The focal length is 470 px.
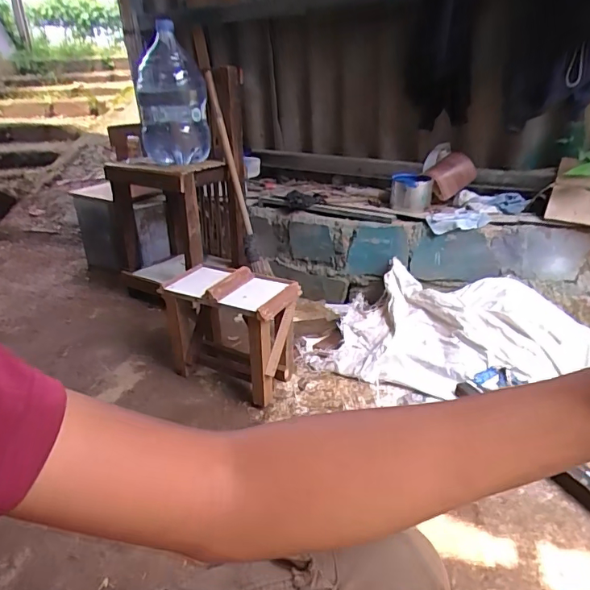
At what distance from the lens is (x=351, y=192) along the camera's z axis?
1.990m

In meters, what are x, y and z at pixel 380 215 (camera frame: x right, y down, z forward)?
(0.306, -0.286, 1.707)

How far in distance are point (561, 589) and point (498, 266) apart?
1031 mm

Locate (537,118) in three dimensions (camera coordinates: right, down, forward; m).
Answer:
(0.840, -0.614, 1.644)

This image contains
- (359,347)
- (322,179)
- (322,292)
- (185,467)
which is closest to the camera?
(185,467)

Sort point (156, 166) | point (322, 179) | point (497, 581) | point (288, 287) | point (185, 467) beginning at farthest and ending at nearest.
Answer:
point (322, 179) > point (156, 166) > point (288, 287) > point (497, 581) > point (185, 467)

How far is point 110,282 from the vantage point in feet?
6.855

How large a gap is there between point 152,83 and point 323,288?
98.0 centimetres

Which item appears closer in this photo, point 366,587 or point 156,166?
point 366,587

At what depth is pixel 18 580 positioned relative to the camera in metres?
0.884

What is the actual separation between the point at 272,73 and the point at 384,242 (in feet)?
2.604

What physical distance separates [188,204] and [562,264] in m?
1.274

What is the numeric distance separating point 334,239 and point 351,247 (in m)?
0.094

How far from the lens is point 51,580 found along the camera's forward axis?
0.887m

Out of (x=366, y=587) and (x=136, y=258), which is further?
(x=136, y=258)

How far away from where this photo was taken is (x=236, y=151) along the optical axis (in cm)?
178.1

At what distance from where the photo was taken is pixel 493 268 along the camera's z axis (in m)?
1.638

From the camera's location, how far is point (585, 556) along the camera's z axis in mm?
906

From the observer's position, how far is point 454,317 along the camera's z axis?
4.747 feet

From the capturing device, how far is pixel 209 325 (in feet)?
5.433

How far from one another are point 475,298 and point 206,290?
33.80 inches

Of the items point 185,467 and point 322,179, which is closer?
point 185,467

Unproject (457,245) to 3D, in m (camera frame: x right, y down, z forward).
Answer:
(0.561, -0.171, 1.637)
